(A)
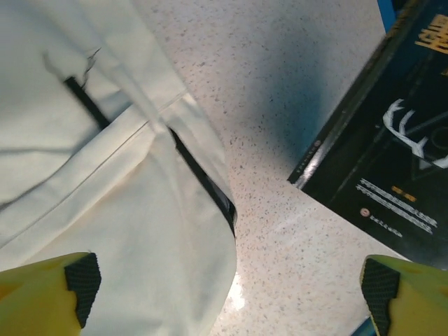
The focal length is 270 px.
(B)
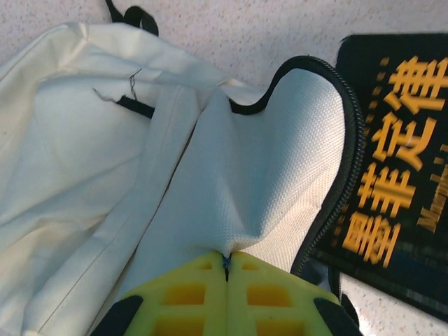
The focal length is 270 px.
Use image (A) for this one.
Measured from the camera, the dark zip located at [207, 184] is 11.2 inches away.
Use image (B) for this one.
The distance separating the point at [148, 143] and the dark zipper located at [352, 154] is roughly 8.5 inches.
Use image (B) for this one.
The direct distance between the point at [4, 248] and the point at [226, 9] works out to 15.0 inches.
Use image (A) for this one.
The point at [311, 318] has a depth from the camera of 14.2 inches.
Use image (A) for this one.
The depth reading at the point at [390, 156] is 8.5 inches.
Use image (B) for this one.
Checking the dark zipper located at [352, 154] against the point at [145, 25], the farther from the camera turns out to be the point at [145, 25].
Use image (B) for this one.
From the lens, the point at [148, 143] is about 10.9 inches away.
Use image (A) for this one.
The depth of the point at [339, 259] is 15.5 inches.
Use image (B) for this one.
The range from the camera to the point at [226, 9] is 14.8 inches.
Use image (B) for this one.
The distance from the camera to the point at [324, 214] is 4.2 inches.
